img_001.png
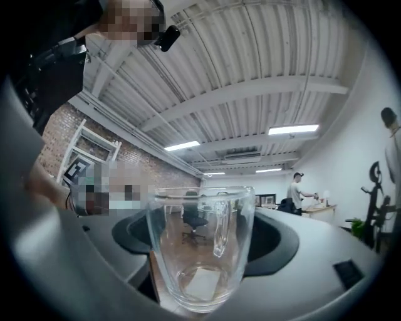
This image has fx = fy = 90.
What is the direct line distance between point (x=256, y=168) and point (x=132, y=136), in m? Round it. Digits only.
5.6

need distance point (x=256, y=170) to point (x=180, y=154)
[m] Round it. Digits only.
3.9

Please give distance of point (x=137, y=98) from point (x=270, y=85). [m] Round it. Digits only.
2.7

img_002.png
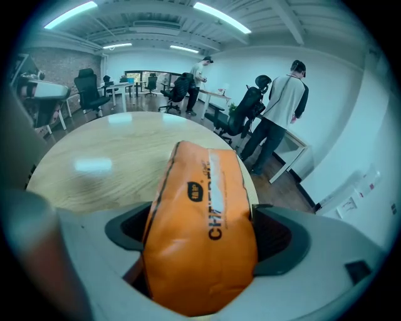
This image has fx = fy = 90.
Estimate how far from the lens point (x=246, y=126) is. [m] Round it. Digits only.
1.2

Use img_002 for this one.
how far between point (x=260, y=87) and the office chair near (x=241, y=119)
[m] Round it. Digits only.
0.5

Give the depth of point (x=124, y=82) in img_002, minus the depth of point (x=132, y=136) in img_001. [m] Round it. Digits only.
-1.1

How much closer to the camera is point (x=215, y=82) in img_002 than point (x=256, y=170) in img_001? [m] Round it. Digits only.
1.1

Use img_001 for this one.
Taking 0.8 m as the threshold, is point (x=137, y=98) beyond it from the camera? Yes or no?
yes

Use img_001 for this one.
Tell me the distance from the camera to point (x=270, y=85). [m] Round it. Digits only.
1.1

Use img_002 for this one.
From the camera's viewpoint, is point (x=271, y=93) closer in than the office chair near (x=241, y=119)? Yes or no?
yes

